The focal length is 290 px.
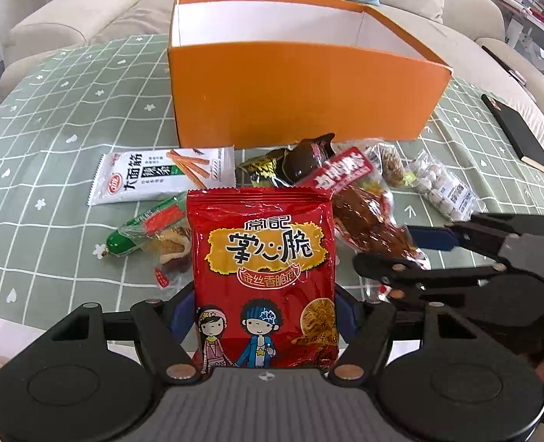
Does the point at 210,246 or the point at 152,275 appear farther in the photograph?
the point at 152,275

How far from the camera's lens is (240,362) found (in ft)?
0.39

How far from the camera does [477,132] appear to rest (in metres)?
0.38

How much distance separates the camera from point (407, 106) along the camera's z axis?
0.885ft

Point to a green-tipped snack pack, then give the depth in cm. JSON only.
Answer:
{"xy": [149, 233], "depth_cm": 19.6}

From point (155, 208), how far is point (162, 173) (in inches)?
1.83

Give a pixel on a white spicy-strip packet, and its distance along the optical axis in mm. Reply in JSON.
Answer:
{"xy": [161, 176], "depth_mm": 237}

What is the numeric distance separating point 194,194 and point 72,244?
141mm

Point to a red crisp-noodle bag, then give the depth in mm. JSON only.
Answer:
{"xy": [264, 271], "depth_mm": 137}

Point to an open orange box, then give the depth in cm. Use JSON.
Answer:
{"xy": [303, 95], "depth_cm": 23.4}

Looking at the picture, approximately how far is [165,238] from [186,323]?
0.324 feet

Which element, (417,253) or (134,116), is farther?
(134,116)

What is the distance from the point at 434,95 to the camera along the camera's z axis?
262 mm

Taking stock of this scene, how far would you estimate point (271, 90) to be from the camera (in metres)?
0.22

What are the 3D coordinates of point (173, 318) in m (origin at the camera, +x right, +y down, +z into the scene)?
(-0.036, 0.036, 0.096)

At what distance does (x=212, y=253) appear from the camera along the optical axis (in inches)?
5.49

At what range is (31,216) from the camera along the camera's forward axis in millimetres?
208

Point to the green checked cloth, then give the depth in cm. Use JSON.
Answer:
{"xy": [35, 156], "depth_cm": 24.7}

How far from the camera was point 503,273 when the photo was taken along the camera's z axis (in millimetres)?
109

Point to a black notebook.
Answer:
(517,133)

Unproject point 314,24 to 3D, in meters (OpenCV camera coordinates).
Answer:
(0.066, -0.297, 0.355)

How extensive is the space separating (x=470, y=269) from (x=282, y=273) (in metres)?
0.10

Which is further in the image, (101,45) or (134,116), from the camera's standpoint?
(101,45)
